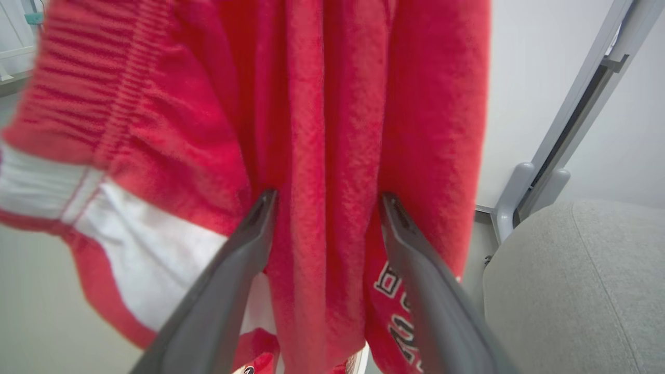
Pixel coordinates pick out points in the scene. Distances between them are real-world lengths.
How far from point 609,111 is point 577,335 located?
51.9cm

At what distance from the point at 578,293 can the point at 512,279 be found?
12.1 centimetres

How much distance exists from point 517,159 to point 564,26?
29.4cm

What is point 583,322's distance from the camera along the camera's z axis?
0.246 metres

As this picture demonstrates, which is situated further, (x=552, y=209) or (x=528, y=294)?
(x=552, y=209)

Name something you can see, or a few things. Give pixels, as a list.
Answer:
- red garment (322,130)

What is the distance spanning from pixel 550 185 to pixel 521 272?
1.307 feet

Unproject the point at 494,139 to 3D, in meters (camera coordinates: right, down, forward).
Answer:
(0.402, -0.114, 0.615)

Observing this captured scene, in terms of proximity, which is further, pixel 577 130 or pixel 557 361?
pixel 577 130

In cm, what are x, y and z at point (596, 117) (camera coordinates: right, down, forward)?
(56.7, -14.8, 51.2)

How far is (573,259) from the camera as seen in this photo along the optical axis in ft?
0.979

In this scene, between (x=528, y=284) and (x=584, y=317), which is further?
(x=528, y=284)

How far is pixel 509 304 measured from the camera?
369 millimetres

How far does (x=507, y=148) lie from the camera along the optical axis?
0.617 meters

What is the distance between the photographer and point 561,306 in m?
0.277

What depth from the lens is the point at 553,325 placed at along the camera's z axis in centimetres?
27.4

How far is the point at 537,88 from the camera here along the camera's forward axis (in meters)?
0.523

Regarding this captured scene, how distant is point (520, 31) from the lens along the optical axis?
478mm
